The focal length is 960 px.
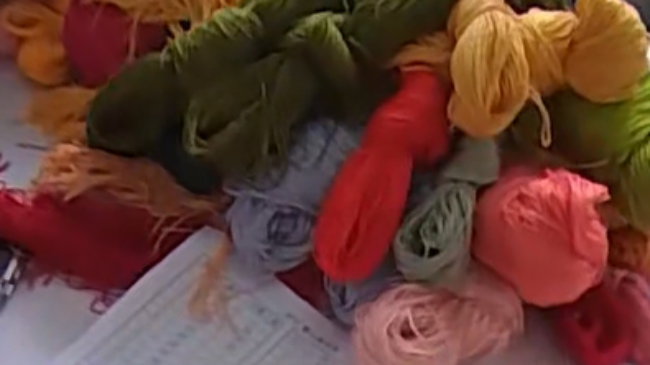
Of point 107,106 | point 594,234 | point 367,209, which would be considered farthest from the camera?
point 107,106

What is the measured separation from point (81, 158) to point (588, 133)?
1.148 ft

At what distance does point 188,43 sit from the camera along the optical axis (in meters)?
0.624

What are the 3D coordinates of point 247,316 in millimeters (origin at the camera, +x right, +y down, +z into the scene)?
(-48, 84, 601)

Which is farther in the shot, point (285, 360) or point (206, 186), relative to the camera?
point (206, 186)

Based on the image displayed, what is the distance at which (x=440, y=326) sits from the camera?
535 millimetres

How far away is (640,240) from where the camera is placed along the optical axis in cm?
62.2

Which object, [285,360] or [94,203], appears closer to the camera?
[285,360]

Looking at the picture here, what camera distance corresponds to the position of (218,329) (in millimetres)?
597

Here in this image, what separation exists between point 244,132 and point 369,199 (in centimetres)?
8.7

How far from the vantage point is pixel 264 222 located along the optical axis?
0.604 meters

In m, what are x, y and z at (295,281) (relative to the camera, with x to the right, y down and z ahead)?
(-0.019, 0.064, 0.616)

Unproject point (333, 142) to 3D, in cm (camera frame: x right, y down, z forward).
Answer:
(0.5, -2.5, 58.6)

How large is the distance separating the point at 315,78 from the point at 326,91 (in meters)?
0.013

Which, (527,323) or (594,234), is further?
(527,323)

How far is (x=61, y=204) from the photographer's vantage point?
0.653 meters

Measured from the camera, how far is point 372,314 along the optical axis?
0.539m

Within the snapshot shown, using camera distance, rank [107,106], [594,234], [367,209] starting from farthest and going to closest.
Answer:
[107,106] → [367,209] → [594,234]

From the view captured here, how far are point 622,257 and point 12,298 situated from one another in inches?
15.66

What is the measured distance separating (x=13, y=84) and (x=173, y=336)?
1.115 feet

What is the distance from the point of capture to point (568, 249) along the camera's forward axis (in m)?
0.502

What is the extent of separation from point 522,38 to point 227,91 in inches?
7.46

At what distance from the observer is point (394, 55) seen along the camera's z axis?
1.926ft
